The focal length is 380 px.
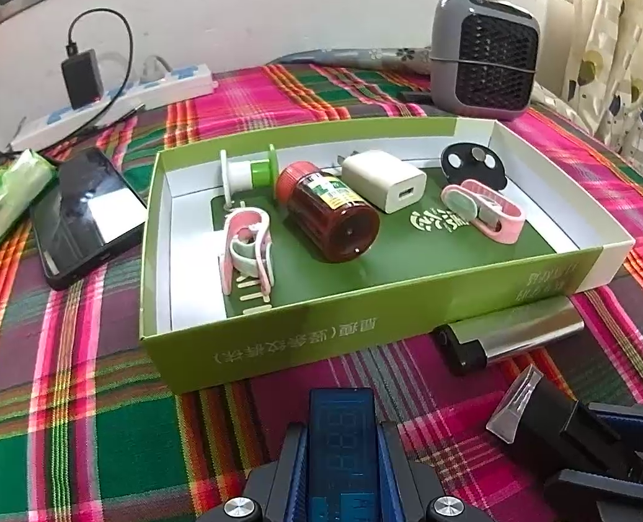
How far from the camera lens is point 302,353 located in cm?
13.7

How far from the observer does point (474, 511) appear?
0.211 feet

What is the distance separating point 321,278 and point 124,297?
3.88 inches

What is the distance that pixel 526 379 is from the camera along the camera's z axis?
110 millimetres

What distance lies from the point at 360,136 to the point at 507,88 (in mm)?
205

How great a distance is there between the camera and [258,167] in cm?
20.8

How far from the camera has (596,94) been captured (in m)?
0.484

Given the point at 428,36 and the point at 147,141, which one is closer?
the point at 147,141

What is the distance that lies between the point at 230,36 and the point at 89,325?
0.477 metres

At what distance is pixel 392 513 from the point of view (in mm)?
71

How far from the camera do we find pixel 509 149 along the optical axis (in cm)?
25.1

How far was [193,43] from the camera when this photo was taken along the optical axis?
465mm

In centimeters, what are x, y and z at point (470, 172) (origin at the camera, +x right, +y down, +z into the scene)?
(9.5, -6.0, 23.1)

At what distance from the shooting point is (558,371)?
142 mm

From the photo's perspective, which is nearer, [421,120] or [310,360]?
[310,360]

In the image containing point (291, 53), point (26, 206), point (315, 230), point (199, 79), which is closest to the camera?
point (315, 230)

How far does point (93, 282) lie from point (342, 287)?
13.3cm

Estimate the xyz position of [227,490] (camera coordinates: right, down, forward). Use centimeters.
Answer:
(-3.3, 7.5, 10.8)

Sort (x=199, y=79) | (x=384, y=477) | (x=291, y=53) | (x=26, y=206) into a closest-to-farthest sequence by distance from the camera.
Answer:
(x=384, y=477), (x=26, y=206), (x=199, y=79), (x=291, y=53)

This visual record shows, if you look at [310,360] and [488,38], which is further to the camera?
[488,38]

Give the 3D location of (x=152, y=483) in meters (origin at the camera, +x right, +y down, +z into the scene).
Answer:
(-0.061, 0.075, 0.108)

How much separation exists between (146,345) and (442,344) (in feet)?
0.370

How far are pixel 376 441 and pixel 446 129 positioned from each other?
0.226m
